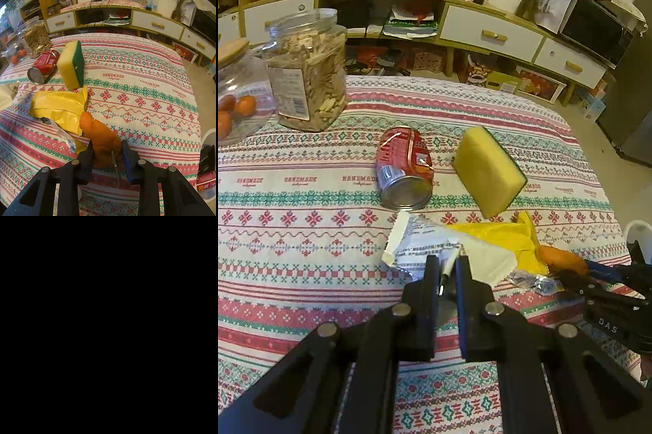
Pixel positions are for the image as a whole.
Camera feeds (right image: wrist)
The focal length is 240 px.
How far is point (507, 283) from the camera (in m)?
0.225
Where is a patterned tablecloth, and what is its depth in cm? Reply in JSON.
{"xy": [263, 199], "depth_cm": 20.0}
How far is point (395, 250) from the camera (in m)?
0.156
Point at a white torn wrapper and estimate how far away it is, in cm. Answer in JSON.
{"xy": [433, 246], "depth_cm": 14.9}
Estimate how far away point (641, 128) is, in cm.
97.7
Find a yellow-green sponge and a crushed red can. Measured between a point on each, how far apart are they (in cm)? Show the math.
Yellow-green sponge: pixel (490, 170), depth ≈ 23.2 cm
Crushed red can: pixel (404, 168), depth ≈ 22.1 cm
Offset across the image ≈ 8.3 cm
Depth offset = 23.2 - 22.1 = 1.1 cm
Total distance = √(offset across the image² + depth offset²) = √(8.3² + 1.1²) = 8.4 cm
